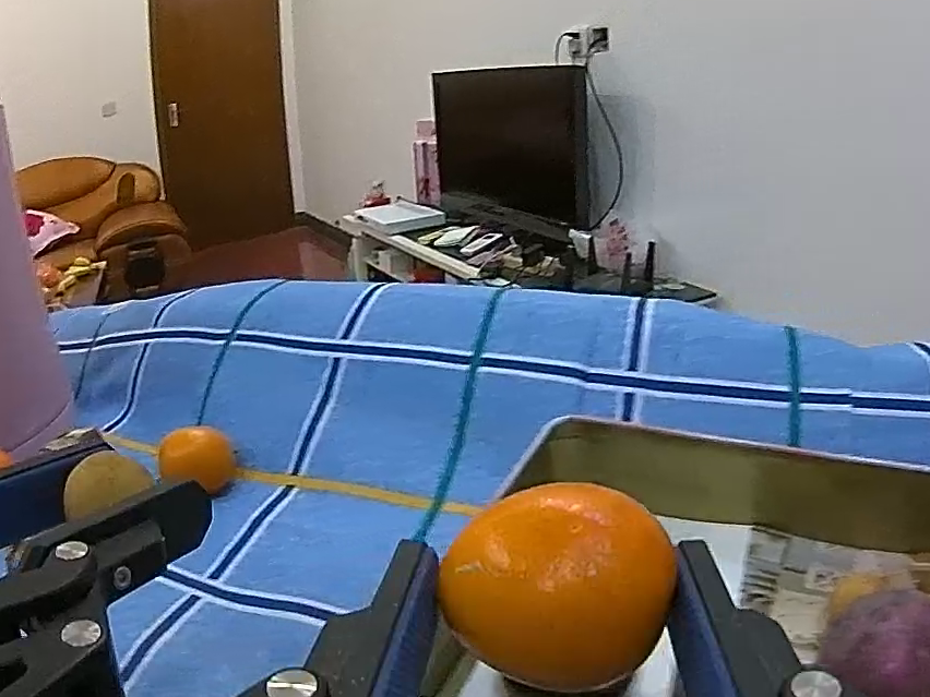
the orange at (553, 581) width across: 3.7 centimetres
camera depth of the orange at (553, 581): 9.8 centimetres
